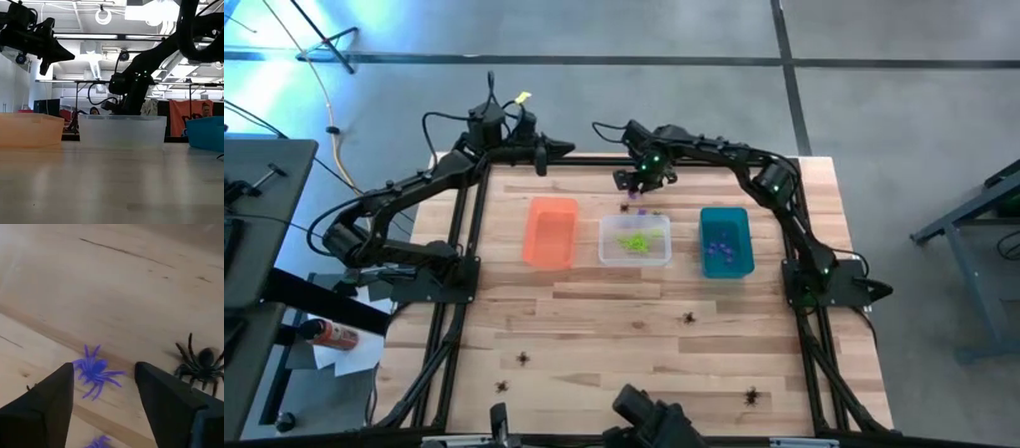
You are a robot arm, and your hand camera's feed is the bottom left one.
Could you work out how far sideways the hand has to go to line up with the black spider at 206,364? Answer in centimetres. right 4.3
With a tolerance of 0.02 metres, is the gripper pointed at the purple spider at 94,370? yes
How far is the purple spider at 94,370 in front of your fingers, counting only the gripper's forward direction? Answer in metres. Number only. 0.005
